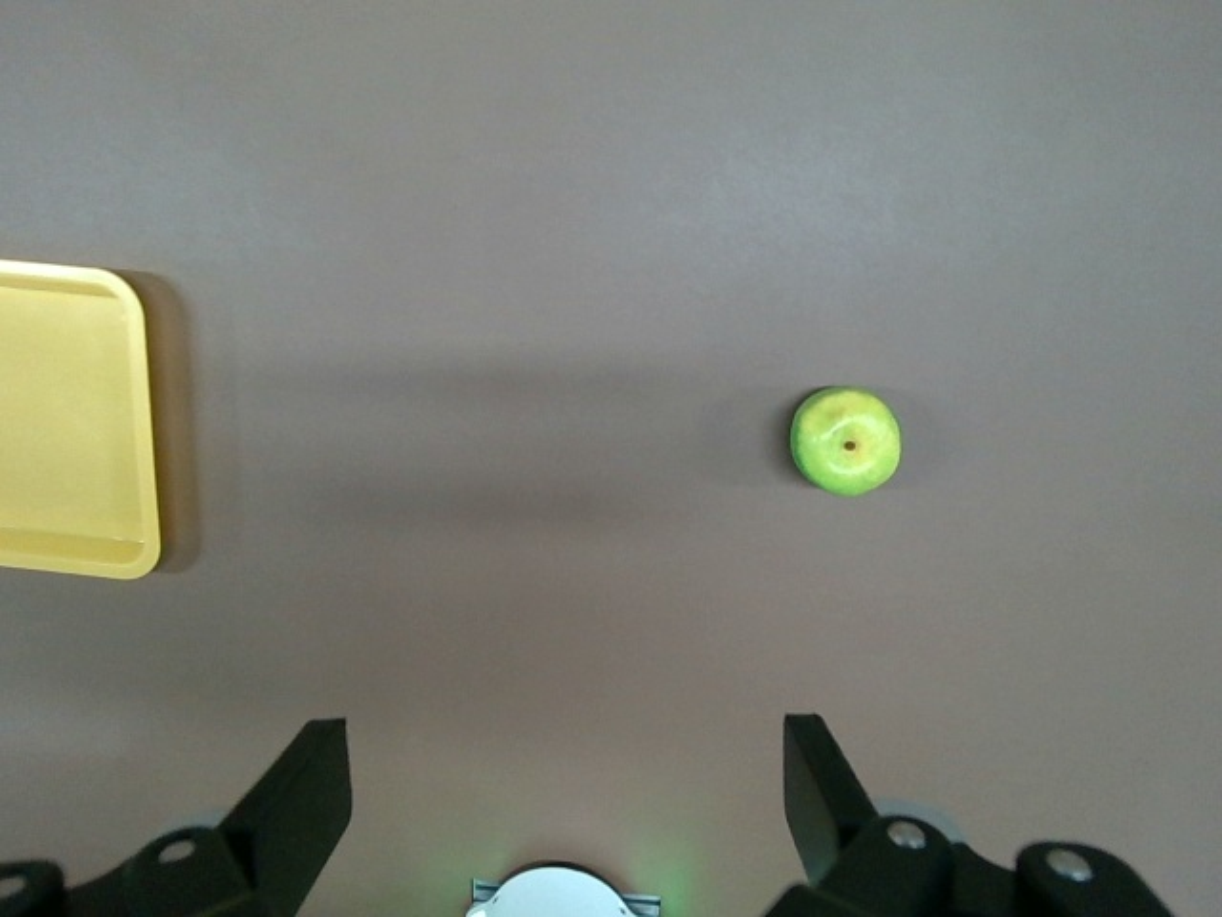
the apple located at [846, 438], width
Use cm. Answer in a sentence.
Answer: The apple located at [846, 438] is approximately 7.7 cm in width.
